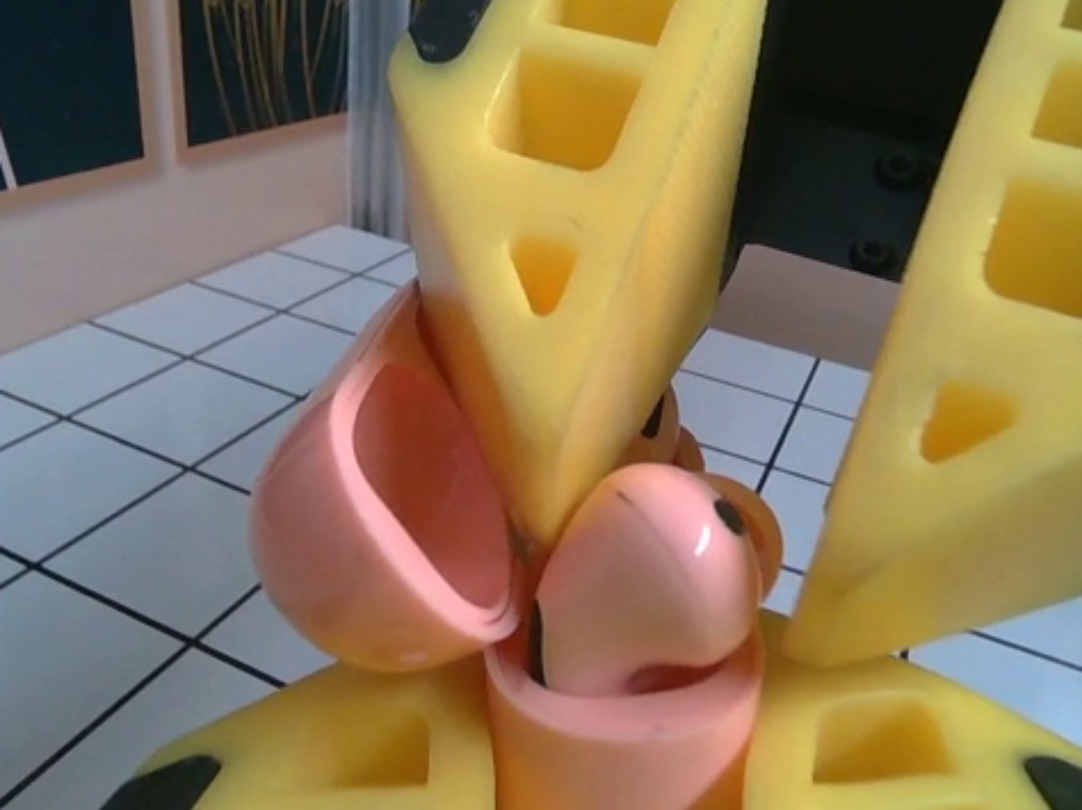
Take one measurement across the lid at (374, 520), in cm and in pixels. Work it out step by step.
True size ≈ 2.1 cm
Edge pixels: (320, 391), (435, 664)
Size in the image = sqrt((435 - 320)^2 + (664 - 391)^2) = 296 px
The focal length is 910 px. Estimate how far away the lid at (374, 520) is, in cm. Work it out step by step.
Distance = focal length * true size / size in the image = 910 * 2.1 / 296 = 6.5 cm
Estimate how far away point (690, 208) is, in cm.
7.9
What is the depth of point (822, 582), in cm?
5.6
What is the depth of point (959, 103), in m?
0.113
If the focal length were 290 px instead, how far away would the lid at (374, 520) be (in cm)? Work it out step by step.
Distance = focal length * true size / size in the image = 290 * 2.1 / 296 = 2.1 cm
